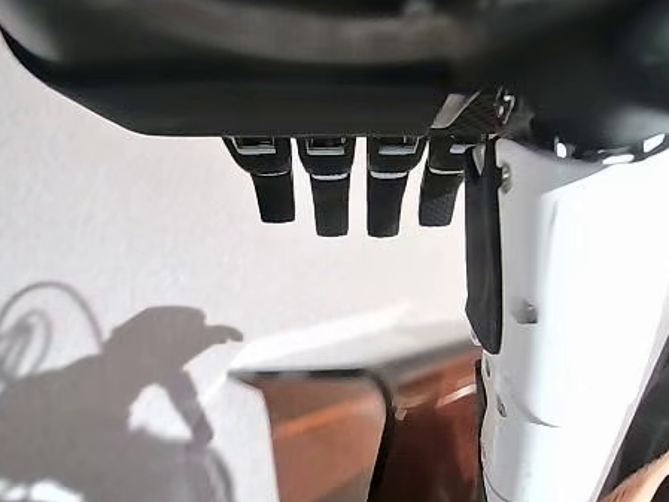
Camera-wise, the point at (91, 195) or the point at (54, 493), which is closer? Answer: point at (54, 493)
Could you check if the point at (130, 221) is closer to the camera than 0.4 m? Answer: No
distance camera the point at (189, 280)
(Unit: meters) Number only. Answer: 0.591
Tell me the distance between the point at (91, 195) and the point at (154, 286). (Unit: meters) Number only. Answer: 0.123
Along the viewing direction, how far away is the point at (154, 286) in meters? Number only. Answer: 0.571
